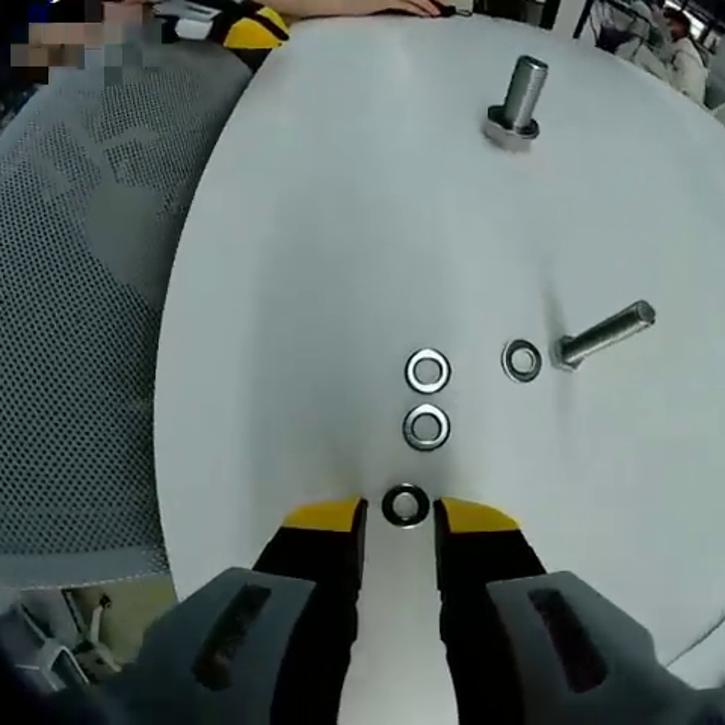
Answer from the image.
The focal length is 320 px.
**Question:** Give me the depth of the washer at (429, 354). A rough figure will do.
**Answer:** Roughly 14 cm.

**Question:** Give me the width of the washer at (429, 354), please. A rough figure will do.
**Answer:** Roughly 2 cm.

